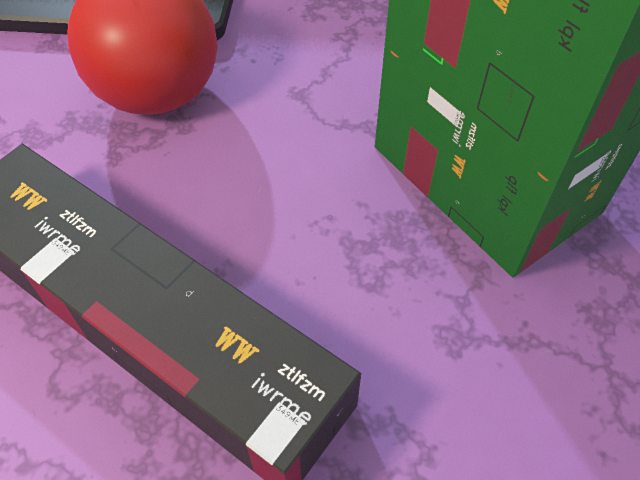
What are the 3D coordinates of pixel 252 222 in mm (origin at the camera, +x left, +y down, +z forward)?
(33, -9, 325)

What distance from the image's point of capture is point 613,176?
0.292 metres

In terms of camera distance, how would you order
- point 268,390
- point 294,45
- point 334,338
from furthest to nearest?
1. point 294,45
2. point 334,338
3. point 268,390

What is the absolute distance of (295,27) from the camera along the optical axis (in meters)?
0.410

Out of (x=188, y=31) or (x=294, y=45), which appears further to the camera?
(x=294, y=45)

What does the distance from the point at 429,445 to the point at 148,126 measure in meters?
0.223

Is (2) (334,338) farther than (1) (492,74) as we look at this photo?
Yes

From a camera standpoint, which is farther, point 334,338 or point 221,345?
point 334,338

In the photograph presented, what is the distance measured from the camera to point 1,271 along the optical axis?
307mm

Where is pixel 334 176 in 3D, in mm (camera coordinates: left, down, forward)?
(-8, -33, 342)

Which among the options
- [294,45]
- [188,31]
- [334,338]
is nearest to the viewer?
[334,338]

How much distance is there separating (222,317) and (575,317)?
0.516 ft

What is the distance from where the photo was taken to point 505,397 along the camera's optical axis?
274 mm

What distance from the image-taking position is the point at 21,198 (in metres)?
0.288

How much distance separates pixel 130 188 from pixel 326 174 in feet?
0.330

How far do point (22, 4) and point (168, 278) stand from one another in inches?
9.60

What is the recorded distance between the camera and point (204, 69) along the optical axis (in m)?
0.340

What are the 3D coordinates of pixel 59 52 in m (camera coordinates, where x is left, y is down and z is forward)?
(0.157, -0.113, 0.397)

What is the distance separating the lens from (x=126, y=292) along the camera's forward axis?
26.2 cm

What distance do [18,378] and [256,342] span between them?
109 millimetres

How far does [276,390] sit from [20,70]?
0.268 m

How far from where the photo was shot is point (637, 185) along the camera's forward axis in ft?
1.109

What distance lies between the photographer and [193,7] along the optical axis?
12.93 inches
